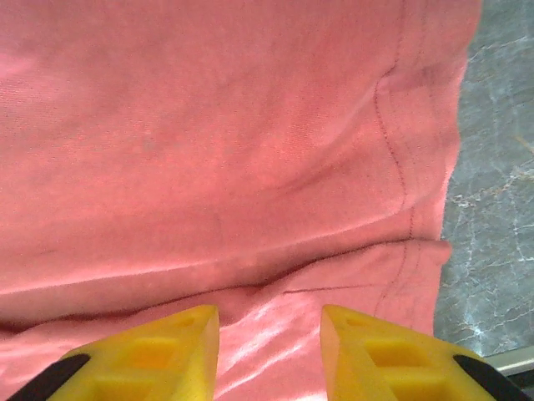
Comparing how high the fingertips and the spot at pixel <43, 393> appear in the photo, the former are higher.
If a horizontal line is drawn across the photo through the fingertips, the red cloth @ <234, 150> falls above it.
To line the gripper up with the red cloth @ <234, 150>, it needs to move 0.015 m to the left.
